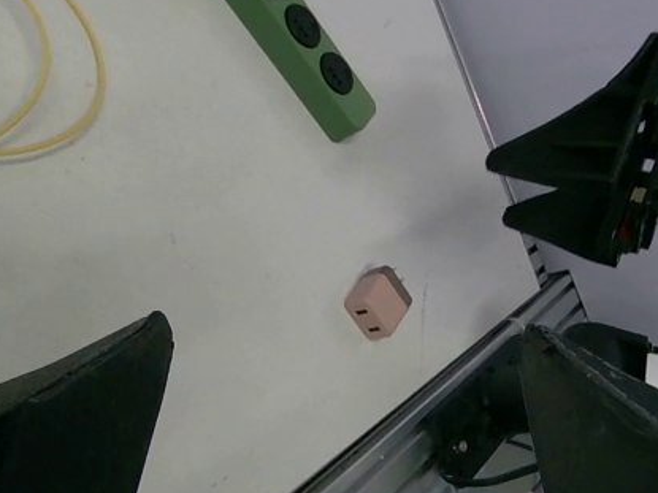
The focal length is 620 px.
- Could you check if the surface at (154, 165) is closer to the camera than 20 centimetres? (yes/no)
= no
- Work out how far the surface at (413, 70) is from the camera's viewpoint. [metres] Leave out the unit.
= 0.659
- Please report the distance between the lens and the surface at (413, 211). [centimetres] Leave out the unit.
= 58.9
